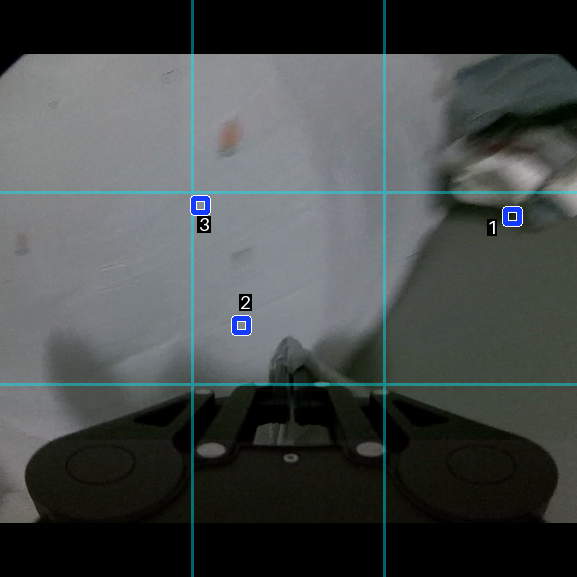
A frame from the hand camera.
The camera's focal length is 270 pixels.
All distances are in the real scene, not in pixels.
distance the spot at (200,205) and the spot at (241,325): ~20.3 cm
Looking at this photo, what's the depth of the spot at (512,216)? ~30.8 cm
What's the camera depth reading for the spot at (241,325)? ~43.6 cm
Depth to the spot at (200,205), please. ~39.3 cm
